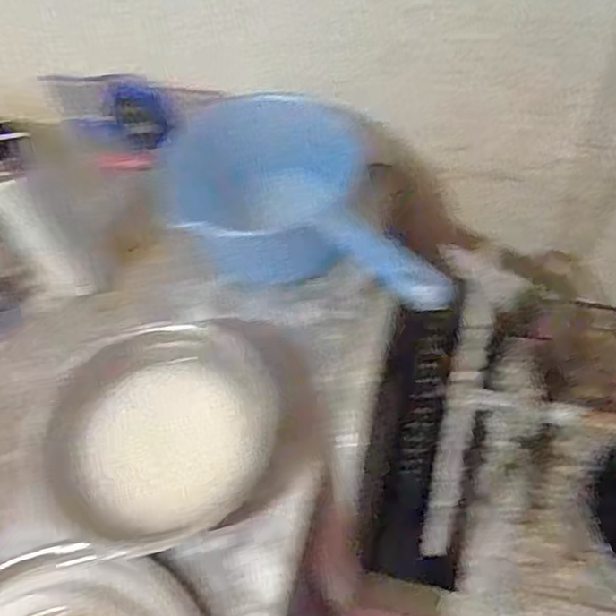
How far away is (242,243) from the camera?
2.211 ft

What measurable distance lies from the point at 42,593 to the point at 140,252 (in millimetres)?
345

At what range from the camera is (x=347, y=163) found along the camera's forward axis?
653 mm

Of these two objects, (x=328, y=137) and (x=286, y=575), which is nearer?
(x=286, y=575)

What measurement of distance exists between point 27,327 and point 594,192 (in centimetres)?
61.1

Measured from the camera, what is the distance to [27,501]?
52.8 cm

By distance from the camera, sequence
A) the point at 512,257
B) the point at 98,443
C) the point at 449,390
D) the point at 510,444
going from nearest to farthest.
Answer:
the point at 449,390
the point at 98,443
the point at 510,444
the point at 512,257

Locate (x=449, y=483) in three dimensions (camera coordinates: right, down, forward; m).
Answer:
(0.107, 0.133, 0.468)

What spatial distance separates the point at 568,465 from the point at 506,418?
0.070m

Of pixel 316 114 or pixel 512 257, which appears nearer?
pixel 316 114

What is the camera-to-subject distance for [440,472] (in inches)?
18.62

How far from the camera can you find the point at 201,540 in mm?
488

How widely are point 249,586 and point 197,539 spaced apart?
0.176 feet

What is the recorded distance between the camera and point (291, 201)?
670mm

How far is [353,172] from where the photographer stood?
65.1 cm

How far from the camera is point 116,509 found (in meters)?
0.509

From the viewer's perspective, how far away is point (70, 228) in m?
0.673

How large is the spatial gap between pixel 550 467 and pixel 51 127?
0.625 meters

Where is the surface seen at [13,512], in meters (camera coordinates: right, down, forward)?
(-0.244, 0.170, 0.528)

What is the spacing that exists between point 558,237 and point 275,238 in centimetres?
34.3

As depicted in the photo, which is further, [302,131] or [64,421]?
[302,131]

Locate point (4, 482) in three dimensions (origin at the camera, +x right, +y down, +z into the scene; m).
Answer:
(-0.254, 0.146, 0.532)

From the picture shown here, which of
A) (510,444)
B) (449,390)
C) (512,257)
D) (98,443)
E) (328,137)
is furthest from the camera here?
(512,257)
